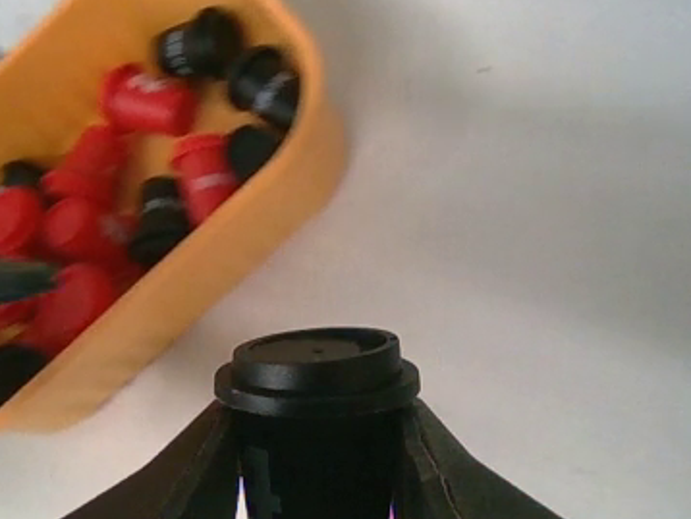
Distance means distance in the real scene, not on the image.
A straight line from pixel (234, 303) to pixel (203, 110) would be 10.8 cm long.
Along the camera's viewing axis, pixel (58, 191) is 37.5 cm out.
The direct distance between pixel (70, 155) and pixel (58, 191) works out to 2.4 cm.
